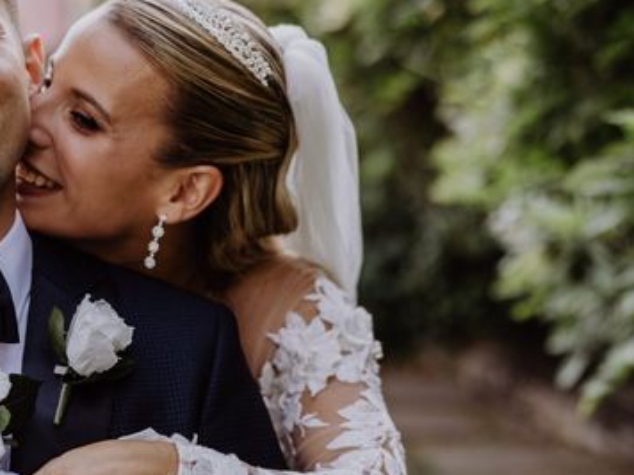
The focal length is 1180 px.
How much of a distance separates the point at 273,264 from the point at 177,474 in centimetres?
82

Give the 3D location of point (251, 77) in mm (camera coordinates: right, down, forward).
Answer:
(-130, -321, 2346)

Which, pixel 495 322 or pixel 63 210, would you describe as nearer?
pixel 63 210

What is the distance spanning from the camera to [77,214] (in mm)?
2239

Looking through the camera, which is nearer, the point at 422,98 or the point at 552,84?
the point at 552,84

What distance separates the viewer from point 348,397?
2.24 metres

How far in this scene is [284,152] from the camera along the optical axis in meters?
2.49

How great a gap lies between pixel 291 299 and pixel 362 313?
0.15m

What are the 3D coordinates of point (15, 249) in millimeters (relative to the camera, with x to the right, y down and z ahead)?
(-540, 22, 2086)

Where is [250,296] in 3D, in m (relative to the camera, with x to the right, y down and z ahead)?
(-0.14, 0.12, 2.47)

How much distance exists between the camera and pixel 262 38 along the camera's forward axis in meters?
2.41

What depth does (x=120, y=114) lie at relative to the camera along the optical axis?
225 centimetres

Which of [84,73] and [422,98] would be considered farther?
[422,98]

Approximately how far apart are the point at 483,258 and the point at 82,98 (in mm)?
5750

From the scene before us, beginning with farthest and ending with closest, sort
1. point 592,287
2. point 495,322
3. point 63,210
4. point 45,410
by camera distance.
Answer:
point 495,322 > point 592,287 > point 63,210 > point 45,410

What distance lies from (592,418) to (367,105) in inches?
92.8

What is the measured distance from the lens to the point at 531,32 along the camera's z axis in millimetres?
4198

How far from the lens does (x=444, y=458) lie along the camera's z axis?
6.32 m

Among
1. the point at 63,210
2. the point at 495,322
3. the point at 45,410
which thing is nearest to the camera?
the point at 45,410

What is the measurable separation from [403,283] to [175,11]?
5766mm

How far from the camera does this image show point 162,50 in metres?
2.26

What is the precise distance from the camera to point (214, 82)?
7.53 feet

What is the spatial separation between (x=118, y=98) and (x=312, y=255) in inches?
28.0
